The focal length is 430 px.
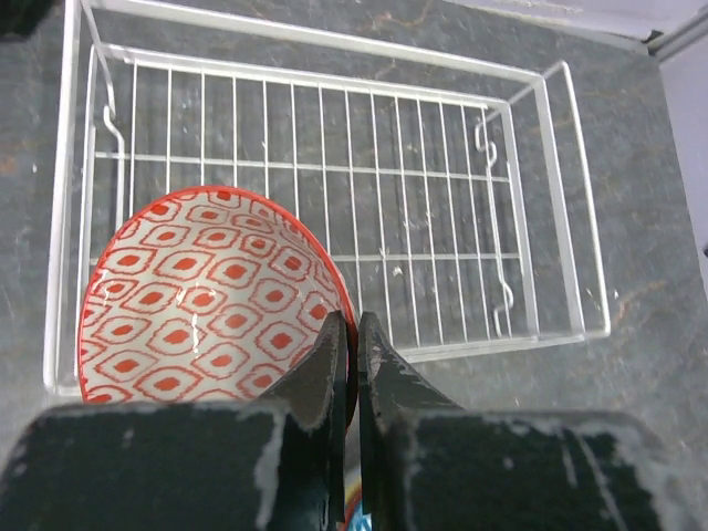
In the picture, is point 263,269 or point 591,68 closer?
point 263,269

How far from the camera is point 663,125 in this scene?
2.175ft

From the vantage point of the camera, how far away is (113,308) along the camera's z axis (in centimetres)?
16.3

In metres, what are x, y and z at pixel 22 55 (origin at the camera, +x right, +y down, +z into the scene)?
(-0.284, -0.175, 0.359)

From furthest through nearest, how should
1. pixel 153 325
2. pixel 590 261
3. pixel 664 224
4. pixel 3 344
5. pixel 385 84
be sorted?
pixel 664 224
pixel 590 261
pixel 385 84
pixel 3 344
pixel 153 325

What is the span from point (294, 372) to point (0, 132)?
395mm

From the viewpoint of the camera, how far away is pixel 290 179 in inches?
16.76

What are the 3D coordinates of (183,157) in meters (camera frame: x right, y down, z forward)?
(-0.162, -0.098, 0.392)

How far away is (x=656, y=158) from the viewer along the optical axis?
0.642m

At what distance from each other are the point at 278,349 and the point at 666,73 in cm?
83.3

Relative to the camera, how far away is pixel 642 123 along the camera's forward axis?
64.5 cm

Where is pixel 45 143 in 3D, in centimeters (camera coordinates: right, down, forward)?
(-26.1, -10.1, 35.4)

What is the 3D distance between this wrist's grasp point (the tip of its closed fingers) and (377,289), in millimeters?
289

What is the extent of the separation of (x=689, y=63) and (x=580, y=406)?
0.585 meters

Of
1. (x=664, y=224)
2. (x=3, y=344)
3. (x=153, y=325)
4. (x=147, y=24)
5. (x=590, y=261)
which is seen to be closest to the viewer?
(x=153, y=325)

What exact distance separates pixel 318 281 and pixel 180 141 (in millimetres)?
299

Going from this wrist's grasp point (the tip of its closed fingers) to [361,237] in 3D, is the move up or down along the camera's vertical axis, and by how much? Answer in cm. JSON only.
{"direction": "up", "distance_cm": 4.7}

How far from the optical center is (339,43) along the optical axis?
1.165ft

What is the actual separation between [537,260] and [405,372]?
1.562ft

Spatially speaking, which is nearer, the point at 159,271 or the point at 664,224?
the point at 159,271

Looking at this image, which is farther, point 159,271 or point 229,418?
point 159,271

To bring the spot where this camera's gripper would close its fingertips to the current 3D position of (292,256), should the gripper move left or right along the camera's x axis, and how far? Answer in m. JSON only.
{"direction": "left", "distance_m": 0.024}

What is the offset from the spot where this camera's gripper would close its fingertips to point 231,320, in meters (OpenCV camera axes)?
(-0.049, 0.003, 0.024)

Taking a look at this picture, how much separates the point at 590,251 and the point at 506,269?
0.462ft

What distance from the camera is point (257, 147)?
42.0 centimetres

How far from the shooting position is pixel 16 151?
34.5 centimetres

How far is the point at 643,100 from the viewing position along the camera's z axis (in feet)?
2.155
